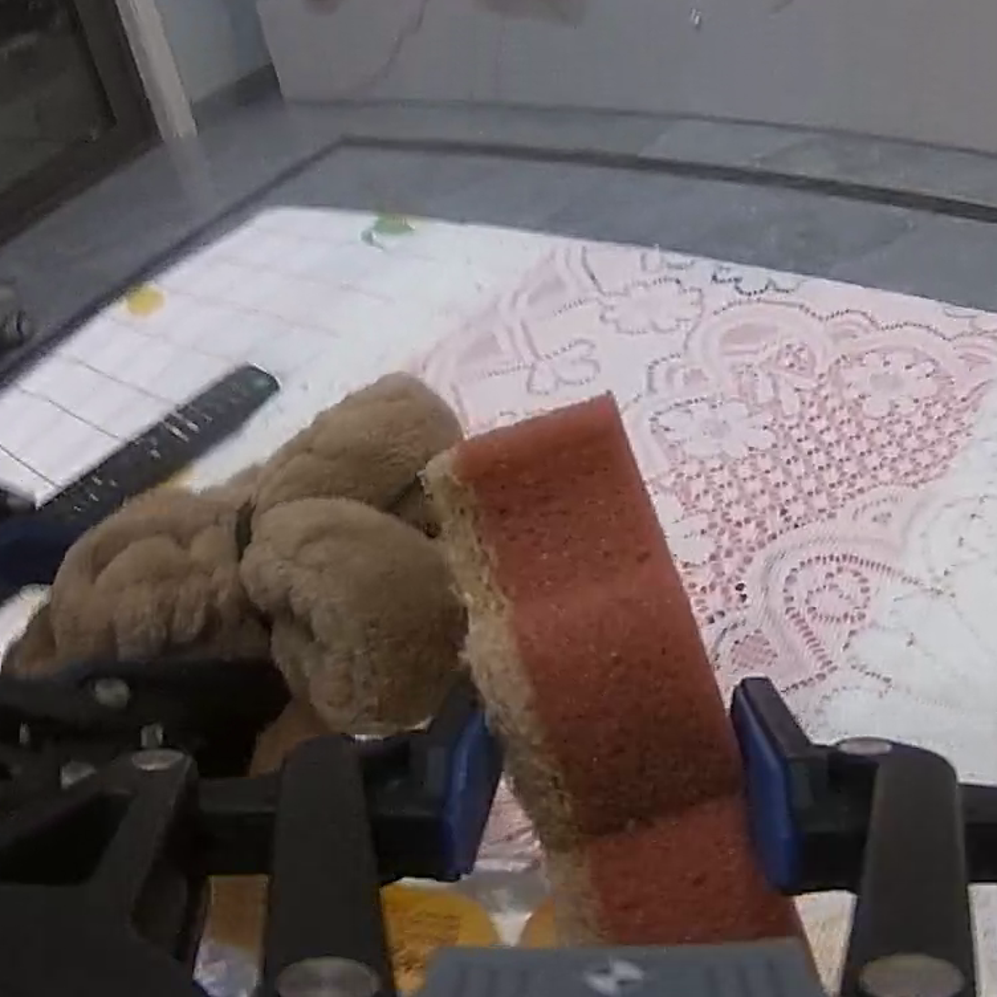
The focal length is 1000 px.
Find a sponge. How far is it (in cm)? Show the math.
Position in the image: (589, 659)
Edges: (499, 734), (707, 663)
Size in the image = √((707 - 499)² + (734 - 663)²) = 220 px
Actual size ≈ 2.7 cm
Depth = focal length · actual size / size in the image = 1000 · 2.7 / 220 = 12.3 cm
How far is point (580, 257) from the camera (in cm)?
61.3
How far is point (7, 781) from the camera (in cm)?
13.6
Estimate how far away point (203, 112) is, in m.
2.505
